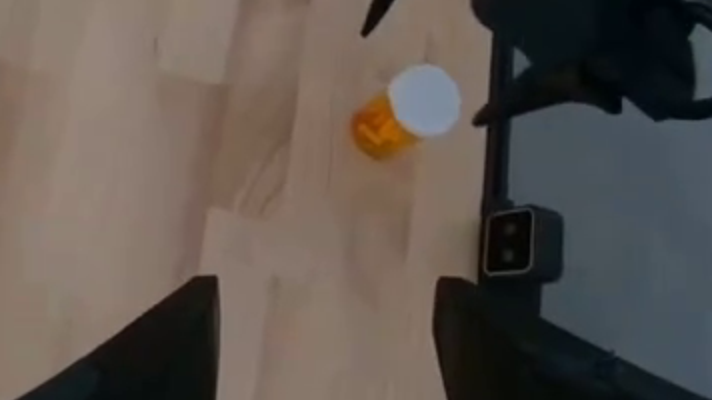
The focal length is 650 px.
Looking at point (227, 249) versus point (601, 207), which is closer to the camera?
point (227, 249)

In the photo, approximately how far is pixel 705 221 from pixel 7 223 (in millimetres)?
1877

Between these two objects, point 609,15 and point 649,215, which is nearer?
point 609,15

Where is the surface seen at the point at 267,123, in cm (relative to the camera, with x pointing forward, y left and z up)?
(42.2, 6.0, 5.1)

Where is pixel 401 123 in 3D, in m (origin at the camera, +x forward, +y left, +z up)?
(0.395, -0.025, 0.046)

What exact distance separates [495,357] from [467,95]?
1.413 ft

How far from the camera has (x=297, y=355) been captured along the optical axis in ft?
1.32

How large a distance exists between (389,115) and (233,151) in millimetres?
100

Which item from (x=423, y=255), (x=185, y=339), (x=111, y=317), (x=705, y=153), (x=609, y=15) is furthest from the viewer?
(x=705, y=153)

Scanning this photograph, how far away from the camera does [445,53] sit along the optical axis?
0.50m

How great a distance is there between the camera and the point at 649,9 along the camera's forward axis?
28.9cm

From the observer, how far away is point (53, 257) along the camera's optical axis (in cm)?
34.7

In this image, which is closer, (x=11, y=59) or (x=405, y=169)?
(x=11, y=59)

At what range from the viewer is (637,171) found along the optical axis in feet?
5.83

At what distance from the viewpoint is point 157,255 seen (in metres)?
0.37

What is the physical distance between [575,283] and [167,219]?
1395 mm

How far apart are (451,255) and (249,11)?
0.718ft

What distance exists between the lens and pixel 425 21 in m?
0.50

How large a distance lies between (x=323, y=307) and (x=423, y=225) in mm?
96

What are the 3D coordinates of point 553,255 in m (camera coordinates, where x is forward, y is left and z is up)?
(0.437, -0.125, -0.035)

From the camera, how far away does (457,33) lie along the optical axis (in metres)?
0.51

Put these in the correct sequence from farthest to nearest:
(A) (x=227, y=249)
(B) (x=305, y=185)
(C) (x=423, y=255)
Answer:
(C) (x=423, y=255) → (B) (x=305, y=185) → (A) (x=227, y=249)

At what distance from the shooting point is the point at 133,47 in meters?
0.39
